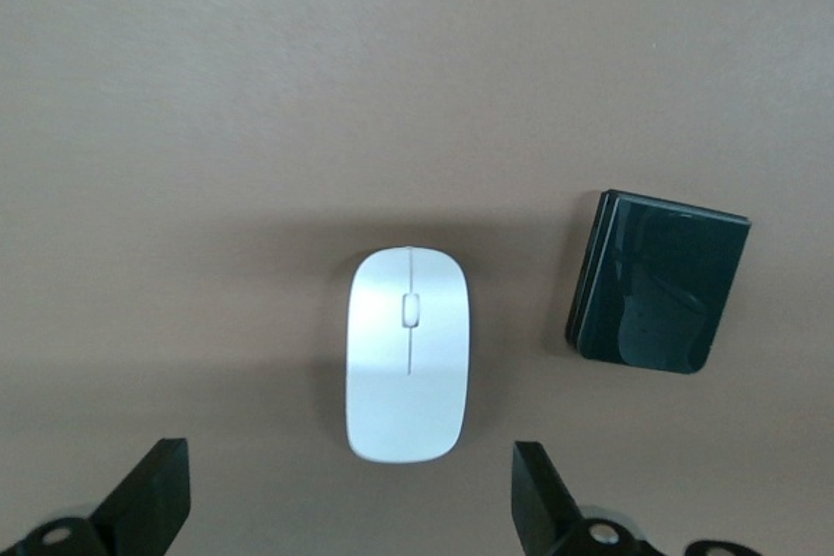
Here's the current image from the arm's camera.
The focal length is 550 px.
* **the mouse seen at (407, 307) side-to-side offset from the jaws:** Right: 20 millimeters.
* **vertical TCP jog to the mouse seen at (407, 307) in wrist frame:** Up: 26 millimeters.
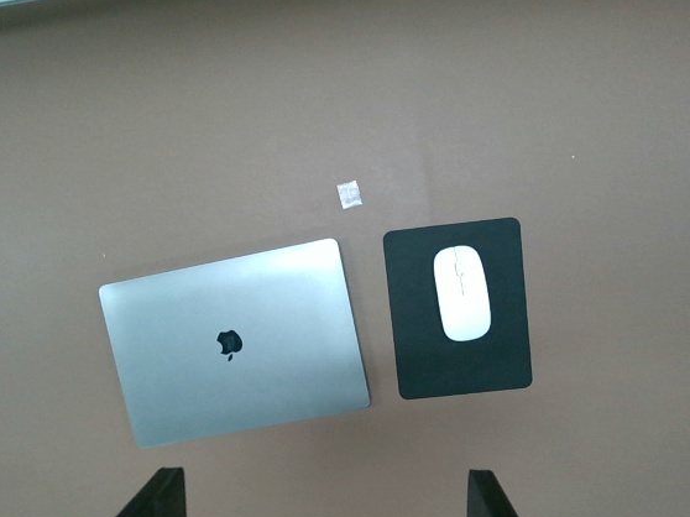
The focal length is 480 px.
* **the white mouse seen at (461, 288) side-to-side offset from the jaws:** Right: 135 millimeters.
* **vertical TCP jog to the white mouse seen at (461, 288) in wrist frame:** Up: 39 millimeters.
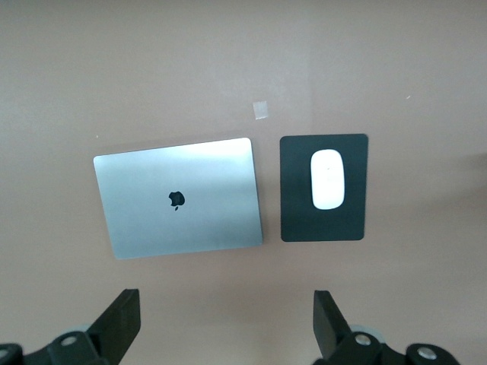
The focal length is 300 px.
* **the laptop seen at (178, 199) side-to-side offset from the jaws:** Left: 120 millimeters.
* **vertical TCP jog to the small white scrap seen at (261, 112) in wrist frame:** Up: 163 millimeters.
